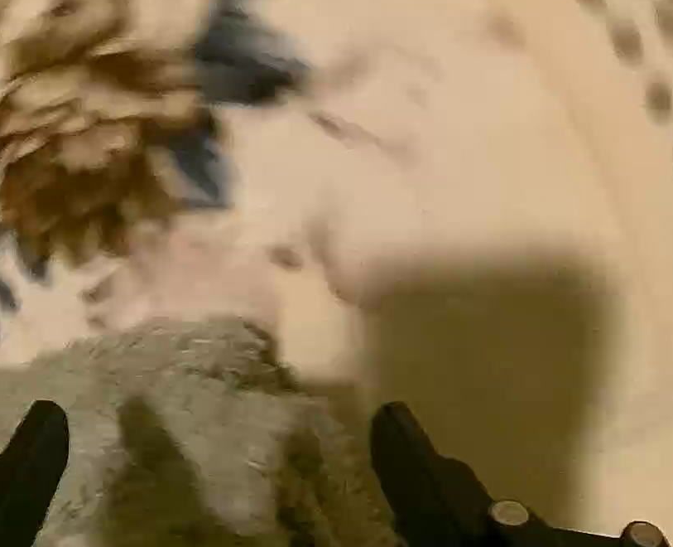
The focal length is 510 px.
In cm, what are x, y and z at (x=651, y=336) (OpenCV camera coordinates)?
(8.3, 1.6, 11.3)

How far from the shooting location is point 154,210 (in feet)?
0.528

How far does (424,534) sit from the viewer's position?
0.278 ft

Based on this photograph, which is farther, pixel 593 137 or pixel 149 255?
pixel 149 255

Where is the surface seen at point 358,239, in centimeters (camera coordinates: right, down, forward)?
(0.6, -0.9, 13.7)

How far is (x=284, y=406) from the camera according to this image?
14.1 centimetres

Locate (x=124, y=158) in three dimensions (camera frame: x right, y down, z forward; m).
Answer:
(-0.073, -0.041, 0.163)

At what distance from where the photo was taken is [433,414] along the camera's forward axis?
13.5cm

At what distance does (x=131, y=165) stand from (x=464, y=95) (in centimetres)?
11.1

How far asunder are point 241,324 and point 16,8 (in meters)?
0.181

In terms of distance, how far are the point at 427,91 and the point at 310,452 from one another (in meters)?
0.103

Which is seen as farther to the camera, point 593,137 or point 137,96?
point 137,96

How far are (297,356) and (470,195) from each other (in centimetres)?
6.7

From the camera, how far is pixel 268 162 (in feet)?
0.473

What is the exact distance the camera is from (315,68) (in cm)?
13.7

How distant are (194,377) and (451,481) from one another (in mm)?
93

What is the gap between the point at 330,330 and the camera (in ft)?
0.467

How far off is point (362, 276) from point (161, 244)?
0.070m

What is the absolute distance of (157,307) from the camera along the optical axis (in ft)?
0.539

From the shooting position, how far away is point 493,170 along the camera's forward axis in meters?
0.124
